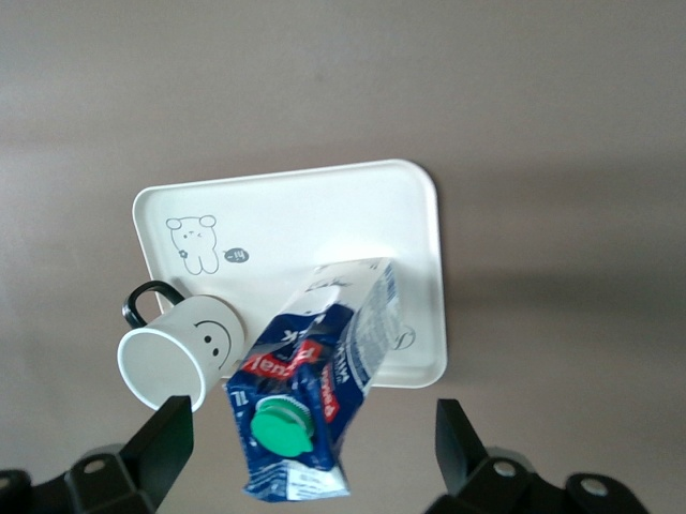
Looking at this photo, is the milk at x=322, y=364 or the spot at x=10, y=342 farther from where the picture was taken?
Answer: The spot at x=10, y=342 is farther.
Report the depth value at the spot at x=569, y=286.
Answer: It's 342 millimeters away.
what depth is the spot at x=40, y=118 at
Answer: Roughly 432 millimeters from the viewpoint.
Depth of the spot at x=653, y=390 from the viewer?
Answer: I'd say 351 millimeters.
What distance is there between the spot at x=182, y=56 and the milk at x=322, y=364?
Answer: 307 millimeters or so.
